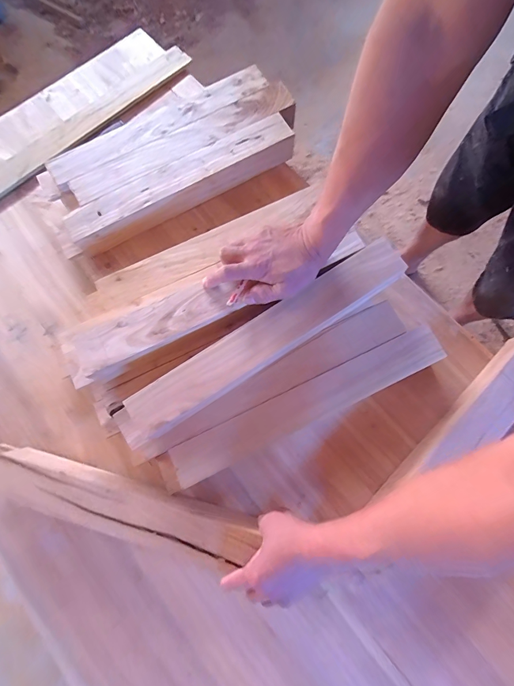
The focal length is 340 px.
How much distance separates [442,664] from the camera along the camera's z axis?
18.68 inches

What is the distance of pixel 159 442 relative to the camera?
0.49 metres

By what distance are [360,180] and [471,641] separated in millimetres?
641

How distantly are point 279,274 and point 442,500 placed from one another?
0.982ft

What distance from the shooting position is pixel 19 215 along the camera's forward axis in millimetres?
653

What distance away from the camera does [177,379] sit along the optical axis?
456 millimetres

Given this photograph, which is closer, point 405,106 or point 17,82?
point 405,106

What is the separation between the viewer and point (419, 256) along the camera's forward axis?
1.12 meters

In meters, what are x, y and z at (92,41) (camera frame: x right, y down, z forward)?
(-0.676, -1.239, 1.410)

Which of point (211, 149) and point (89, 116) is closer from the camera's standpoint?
point (211, 149)

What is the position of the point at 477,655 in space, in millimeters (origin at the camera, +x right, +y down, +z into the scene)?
(308, 436, 480)

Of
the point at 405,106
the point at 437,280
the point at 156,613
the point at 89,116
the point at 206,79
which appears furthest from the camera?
the point at 206,79

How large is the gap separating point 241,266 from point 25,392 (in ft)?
1.41

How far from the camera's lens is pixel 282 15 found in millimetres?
1529

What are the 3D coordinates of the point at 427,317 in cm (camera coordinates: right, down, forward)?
(29.3, -4.3, 59.0)

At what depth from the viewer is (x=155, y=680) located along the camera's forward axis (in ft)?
1.58

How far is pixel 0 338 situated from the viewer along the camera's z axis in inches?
23.67

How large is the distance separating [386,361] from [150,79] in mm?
742

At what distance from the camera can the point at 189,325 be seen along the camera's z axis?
0.48 m

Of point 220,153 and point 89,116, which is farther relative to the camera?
point 89,116

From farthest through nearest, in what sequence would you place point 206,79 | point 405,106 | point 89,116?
point 206,79
point 89,116
point 405,106

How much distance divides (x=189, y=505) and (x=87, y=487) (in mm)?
142

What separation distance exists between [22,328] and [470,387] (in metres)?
0.76
